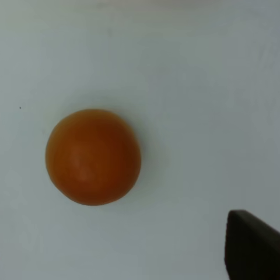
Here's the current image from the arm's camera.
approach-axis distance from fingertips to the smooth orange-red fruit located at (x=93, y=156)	0.105 m
